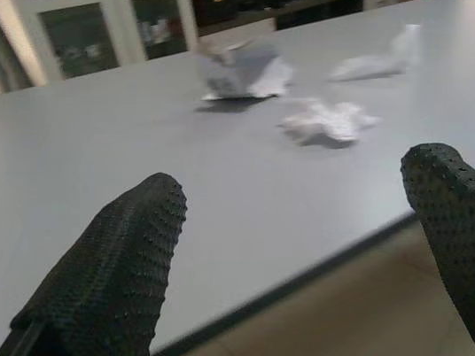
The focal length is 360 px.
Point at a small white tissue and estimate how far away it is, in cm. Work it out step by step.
Pixel: (341, 122)
Edges: (284, 120), (379, 120)
Size in pixels = 379 - 284 = 95 px
Real size ≈ 10.6 cm
Depth = focal length × real size / size in pixels = 360 × 10.6 / 95 = 40.2 cm
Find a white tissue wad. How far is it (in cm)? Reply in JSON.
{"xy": [253, 60], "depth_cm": 55.3}
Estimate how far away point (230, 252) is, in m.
0.238
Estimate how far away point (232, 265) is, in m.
0.228
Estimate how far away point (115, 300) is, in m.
0.061
